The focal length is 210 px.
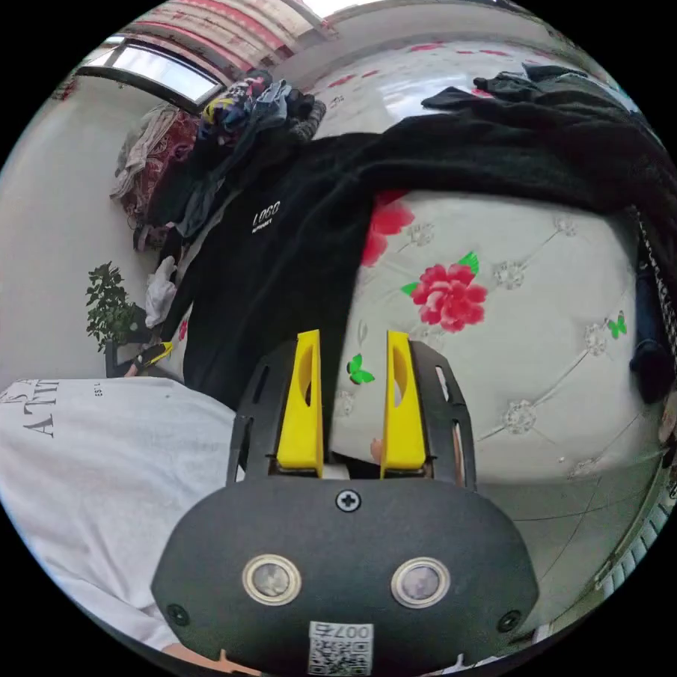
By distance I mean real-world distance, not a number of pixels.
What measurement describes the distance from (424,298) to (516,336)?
121 millimetres

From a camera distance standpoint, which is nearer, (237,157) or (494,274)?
(494,274)

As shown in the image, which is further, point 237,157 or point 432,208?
point 237,157

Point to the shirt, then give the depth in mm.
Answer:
(280, 271), 381 mm

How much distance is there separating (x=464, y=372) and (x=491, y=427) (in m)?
0.069

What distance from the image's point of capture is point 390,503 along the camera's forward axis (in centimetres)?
4.3

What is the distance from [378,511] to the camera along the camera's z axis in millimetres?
42

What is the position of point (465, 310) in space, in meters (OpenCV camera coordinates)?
(0.150, -0.032, 0.222)

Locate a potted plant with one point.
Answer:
(113, 313)

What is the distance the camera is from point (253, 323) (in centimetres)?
39.9

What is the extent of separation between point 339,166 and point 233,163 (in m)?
0.490

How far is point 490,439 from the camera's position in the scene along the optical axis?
18.0 cm

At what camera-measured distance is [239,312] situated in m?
0.439

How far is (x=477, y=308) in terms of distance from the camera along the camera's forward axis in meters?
0.214

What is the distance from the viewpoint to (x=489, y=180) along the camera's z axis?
20.1cm

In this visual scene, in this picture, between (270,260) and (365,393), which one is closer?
(365,393)

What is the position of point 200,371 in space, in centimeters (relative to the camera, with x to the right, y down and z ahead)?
(-37.9, 9.1, 50.2)

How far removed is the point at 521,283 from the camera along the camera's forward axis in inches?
7.40

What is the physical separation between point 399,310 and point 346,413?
153 mm
